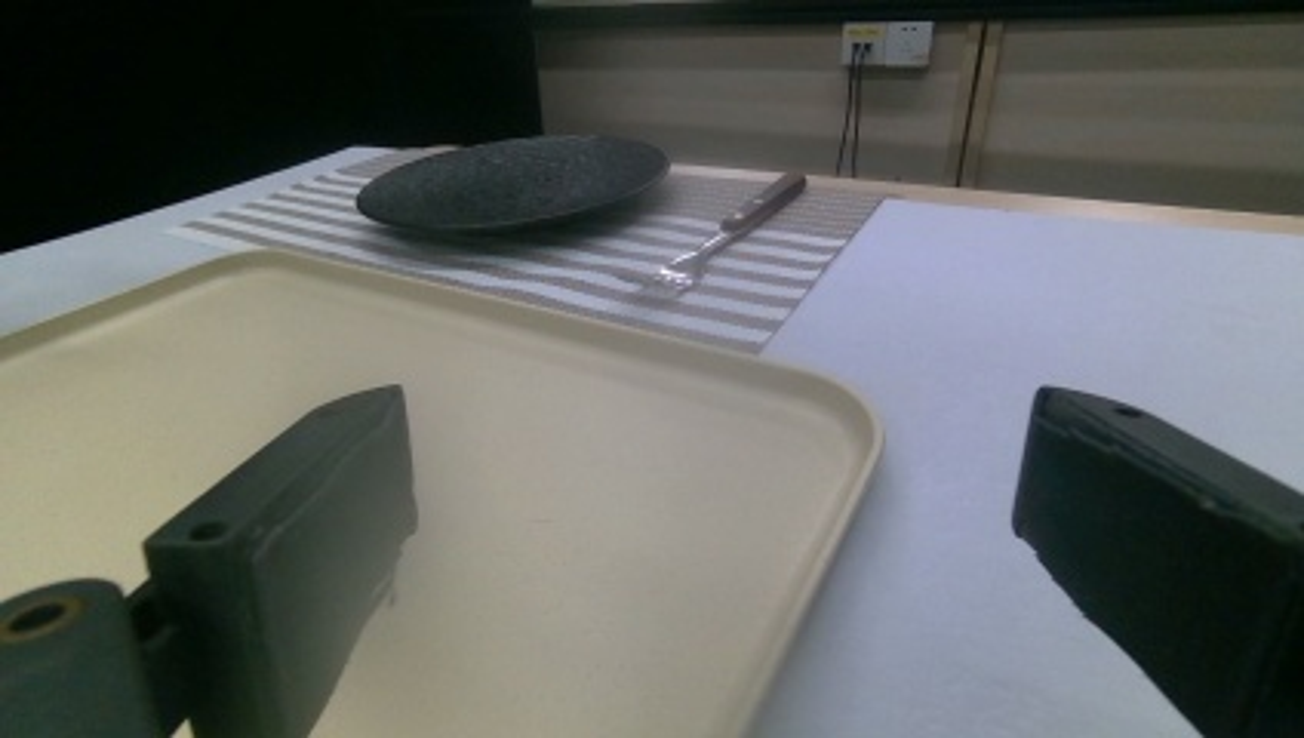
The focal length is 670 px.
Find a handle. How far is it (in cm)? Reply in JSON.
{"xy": [779, 192], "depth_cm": 41.7}
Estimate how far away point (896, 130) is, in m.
1.416
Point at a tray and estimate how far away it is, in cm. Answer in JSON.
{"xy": [644, 465], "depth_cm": 21.5}
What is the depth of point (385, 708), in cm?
15.0
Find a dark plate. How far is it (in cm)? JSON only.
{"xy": [524, 182], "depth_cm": 48.6}
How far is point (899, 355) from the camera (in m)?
0.264
